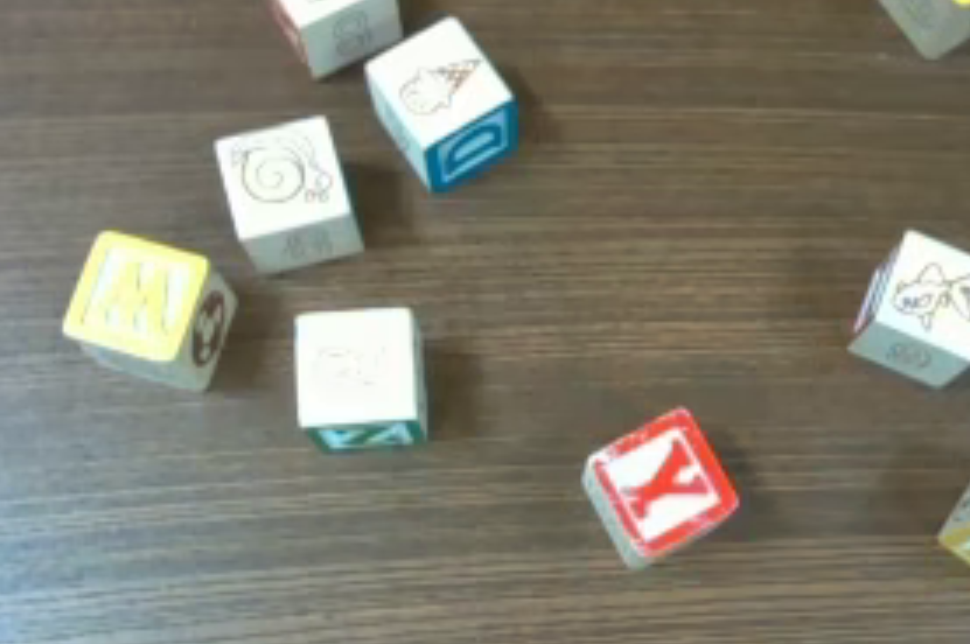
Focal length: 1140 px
Before the grasp: does the plain cube at 446,106 fit within a 3 in grip aperture?
yes
